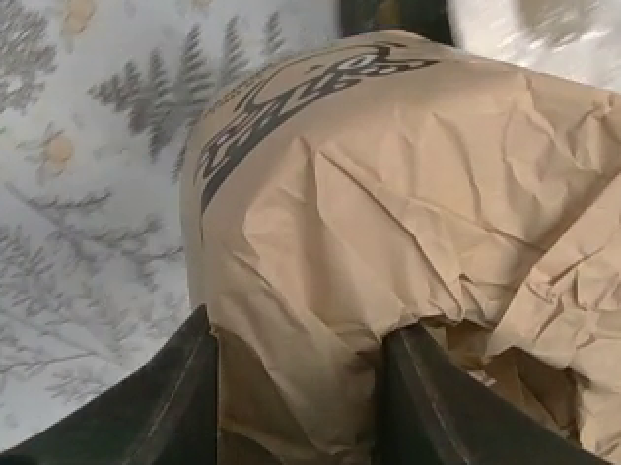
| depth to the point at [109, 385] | 344 mm |
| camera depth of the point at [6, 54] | 308 mm |
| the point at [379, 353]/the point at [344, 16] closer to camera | the point at [379, 353] |
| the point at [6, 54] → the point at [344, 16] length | 146 mm |
